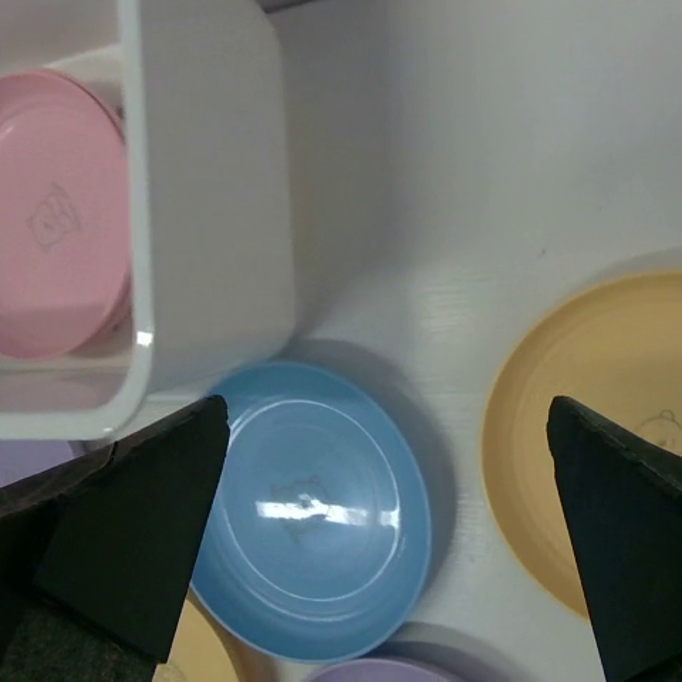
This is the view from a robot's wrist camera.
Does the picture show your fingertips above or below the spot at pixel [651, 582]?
Above

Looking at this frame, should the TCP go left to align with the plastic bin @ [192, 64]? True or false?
True

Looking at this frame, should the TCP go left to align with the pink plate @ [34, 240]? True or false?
True

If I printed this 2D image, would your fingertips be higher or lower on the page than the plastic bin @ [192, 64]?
Lower

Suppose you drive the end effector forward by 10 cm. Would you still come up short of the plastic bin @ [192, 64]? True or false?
True

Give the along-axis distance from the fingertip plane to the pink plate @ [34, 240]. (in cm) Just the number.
22.1

